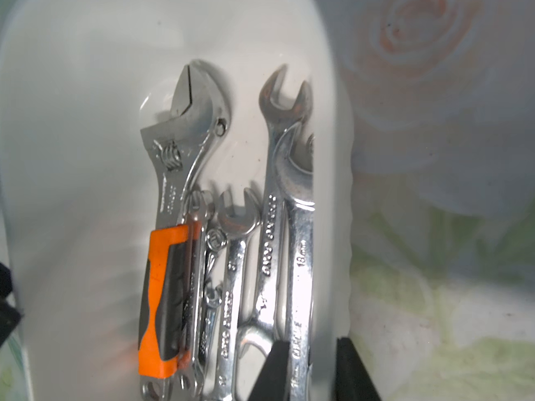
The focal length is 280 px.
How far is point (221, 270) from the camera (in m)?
0.166
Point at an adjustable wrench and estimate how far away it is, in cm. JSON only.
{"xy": [181, 140], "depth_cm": 16.3}
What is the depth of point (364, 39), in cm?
12.3
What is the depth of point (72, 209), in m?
0.167
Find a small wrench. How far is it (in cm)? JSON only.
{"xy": [239, 226], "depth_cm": 15.5}
